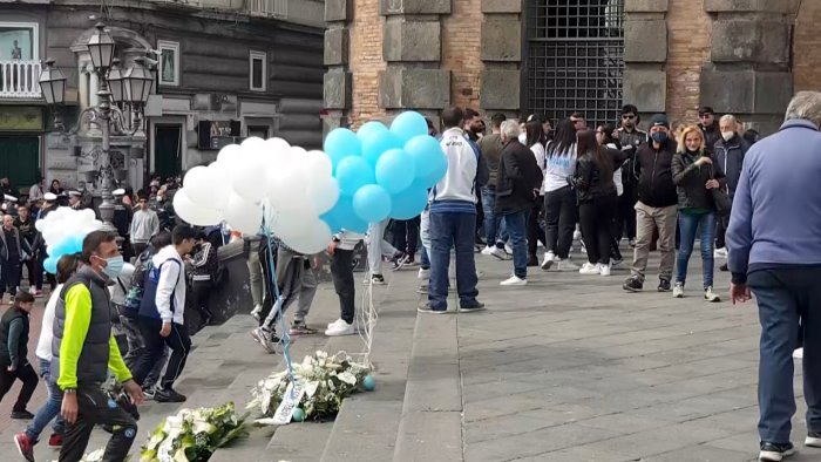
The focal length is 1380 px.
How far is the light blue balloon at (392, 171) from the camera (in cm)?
1004.7
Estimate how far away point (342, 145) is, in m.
10.14
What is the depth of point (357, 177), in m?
10.01
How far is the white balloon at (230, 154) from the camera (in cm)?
958.6
